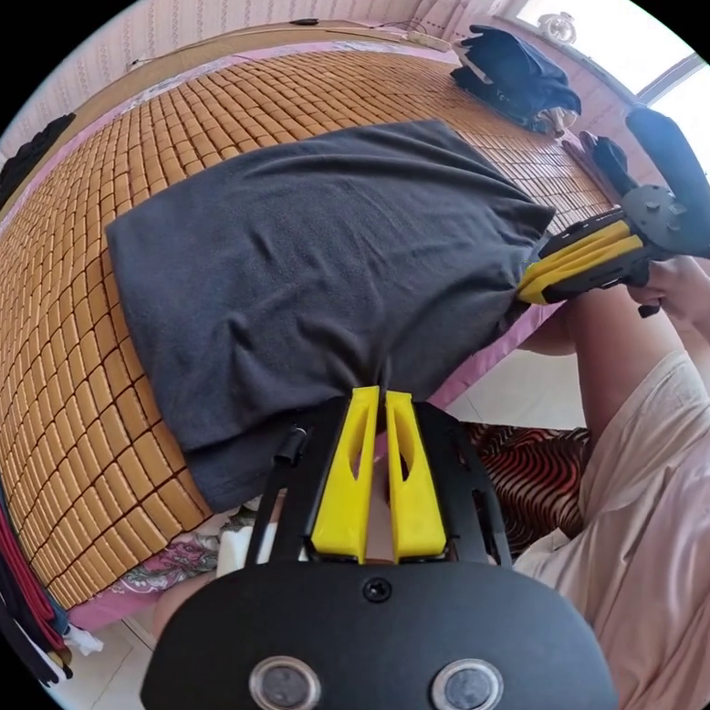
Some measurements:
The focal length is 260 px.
[INFO] nearest pick (the point at (398,316), the point at (412,423)): point at (412,423)
[INFO] est. distance the point at (224,430) to the point at (398,316) (inches): 7
[INFO] distance from camera to the point at (367,266) (inches): 9
[INFO] the point at (481,352) distance to camera (inches): 10
[INFO] the point at (427,394) vs the point at (224,430) farther: point at (427,394)
[INFO] sensor-to-point at (190,577) distance (inches): 7
[INFO] range the point at (367,266) to the point at (412,423) (inches): 7
